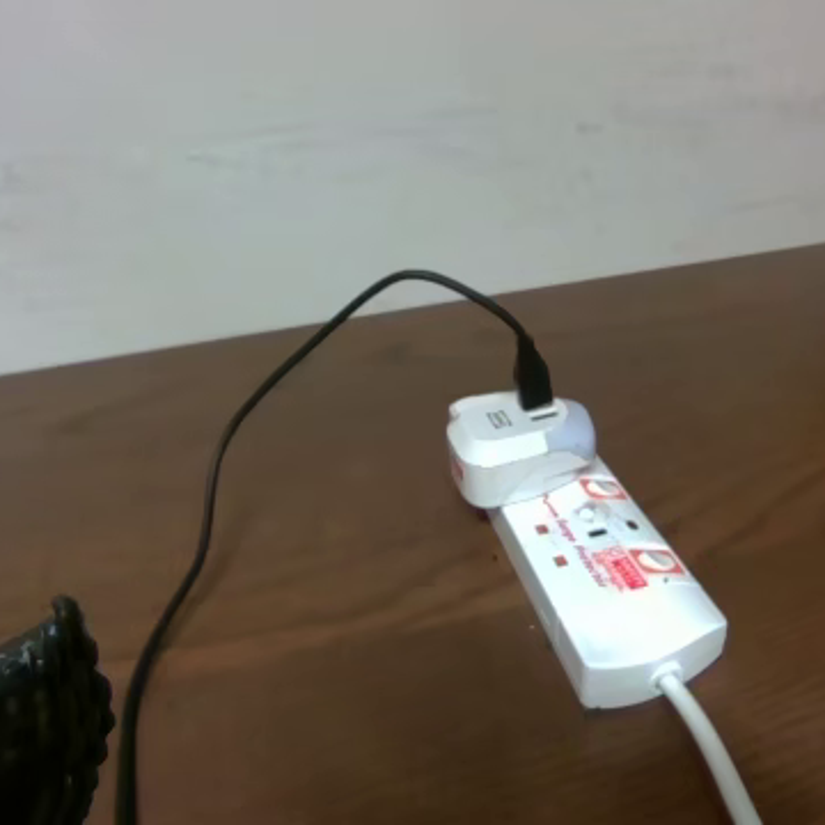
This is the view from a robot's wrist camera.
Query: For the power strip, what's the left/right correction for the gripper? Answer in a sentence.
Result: The side offset from the fingertips to the power strip works out to 67 millimetres to the right.
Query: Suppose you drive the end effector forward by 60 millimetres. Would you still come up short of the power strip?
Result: yep
